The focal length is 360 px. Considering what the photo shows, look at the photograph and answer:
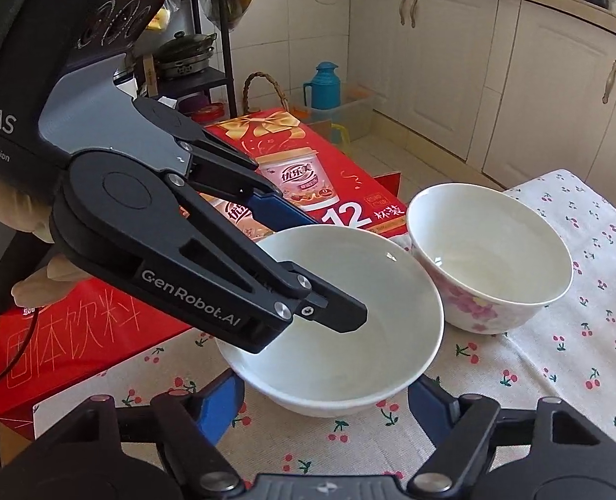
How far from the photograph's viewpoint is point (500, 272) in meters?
0.236

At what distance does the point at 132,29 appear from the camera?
0.118 m

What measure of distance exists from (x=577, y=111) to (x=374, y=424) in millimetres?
1086

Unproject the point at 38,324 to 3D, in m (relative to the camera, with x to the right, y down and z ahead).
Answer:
(-0.239, 0.056, 0.249)

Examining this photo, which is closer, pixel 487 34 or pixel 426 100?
pixel 487 34

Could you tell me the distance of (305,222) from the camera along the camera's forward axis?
21.0cm

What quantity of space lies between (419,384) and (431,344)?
0.029 metres

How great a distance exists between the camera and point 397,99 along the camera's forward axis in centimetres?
145.4

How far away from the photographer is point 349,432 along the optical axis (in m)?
0.168

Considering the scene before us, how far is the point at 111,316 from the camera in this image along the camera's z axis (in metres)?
0.257

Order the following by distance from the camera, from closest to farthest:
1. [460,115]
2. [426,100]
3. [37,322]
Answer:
1. [37,322]
2. [460,115]
3. [426,100]

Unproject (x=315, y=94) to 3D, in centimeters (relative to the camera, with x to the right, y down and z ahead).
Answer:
(2.5, -65.4, 142.2)

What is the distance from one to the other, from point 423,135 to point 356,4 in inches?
27.57

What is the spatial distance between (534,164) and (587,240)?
35.43 inches

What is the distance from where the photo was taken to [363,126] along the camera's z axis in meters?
1.577

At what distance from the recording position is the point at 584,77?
2.346ft

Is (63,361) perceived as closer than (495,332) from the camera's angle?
No

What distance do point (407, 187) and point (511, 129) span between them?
454mm

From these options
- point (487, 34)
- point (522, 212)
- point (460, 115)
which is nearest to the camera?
point (522, 212)

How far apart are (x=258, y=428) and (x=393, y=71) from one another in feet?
5.072

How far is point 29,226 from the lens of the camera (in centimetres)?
10.1

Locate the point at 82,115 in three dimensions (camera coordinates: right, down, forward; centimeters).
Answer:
(-8.6, -5.4, 11.3)

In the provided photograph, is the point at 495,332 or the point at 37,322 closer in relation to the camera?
the point at 495,332
